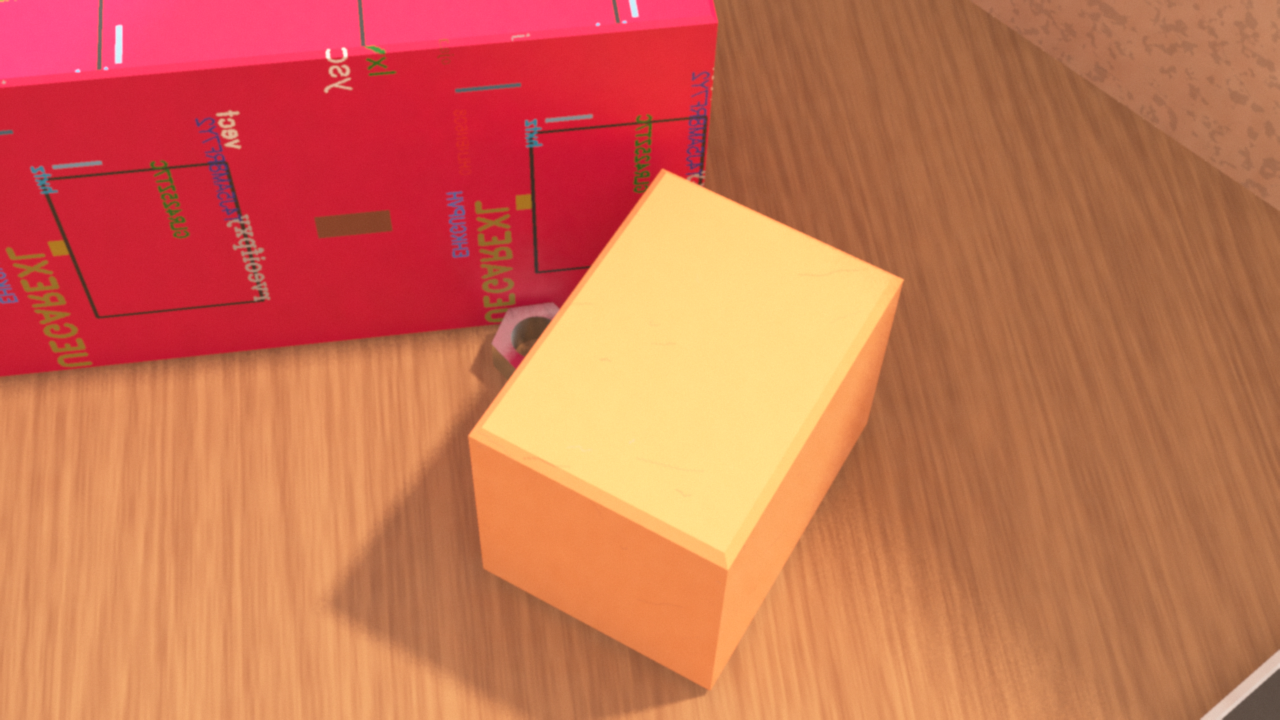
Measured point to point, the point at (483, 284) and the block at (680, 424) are 6 centimeters apart.
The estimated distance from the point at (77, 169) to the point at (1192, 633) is 18 centimeters.
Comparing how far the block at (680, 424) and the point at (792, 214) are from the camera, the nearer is the block at (680, 424).
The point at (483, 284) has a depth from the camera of 29 centimeters.
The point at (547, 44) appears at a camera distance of 24 centimeters.
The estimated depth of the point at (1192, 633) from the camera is 27 centimeters.
